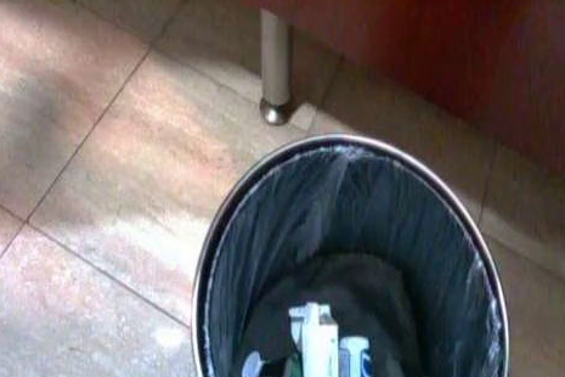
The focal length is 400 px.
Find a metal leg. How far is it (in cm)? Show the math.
Position in the image: (276, 66)
Edges: (260, 66), (291, 66)
Size in the image = 291 − 260 = 31 px
Actual size ≈ 4.7 cm
Depth = focal length × actual size ÷ size in the image = 400 × 4.7 ÷ 31 = 60.6 cm
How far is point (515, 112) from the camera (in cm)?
43.7
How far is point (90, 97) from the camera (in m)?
0.658
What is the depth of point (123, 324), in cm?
53.7
